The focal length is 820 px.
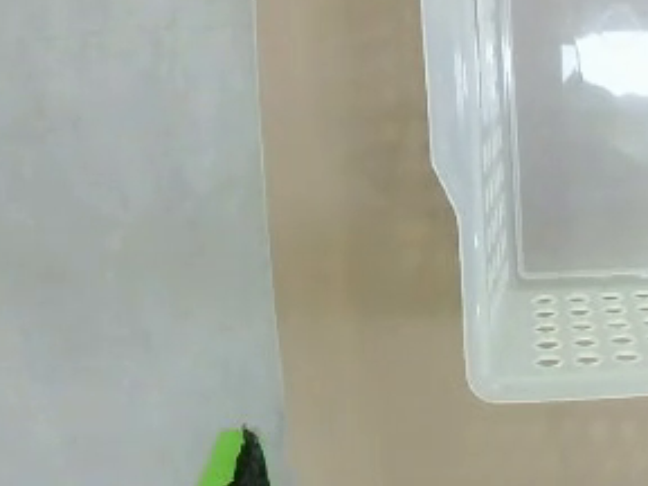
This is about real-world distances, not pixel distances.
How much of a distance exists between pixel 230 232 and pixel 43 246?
348mm

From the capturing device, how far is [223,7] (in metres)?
1.152

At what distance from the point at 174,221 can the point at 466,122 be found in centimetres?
107.8

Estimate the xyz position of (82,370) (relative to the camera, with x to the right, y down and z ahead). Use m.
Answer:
(-0.425, 0.221, 1.375)

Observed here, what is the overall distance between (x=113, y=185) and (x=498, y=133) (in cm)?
107.6

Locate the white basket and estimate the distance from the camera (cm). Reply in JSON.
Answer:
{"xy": [475, 203], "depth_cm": 22.1}

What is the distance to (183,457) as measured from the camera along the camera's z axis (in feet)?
4.495

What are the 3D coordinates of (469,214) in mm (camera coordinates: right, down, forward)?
(40, -8, 221)

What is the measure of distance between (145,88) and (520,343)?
1.056m

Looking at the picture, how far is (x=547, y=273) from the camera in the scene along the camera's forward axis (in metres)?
0.293

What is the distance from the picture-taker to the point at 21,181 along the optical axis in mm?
1313

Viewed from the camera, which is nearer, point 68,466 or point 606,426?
point 606,426

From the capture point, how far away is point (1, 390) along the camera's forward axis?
143.9 cm

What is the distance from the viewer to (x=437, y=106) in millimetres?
214

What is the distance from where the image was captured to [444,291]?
0.998 ft

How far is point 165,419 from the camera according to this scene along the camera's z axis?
1.357m

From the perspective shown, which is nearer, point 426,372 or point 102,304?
point 426,372

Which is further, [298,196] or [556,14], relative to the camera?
[298,196]
